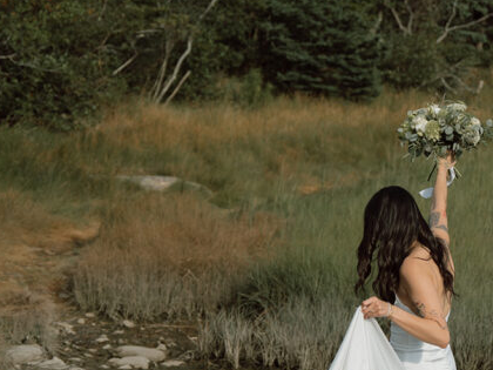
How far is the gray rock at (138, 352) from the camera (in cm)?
860.2
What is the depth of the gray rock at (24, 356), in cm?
818.0
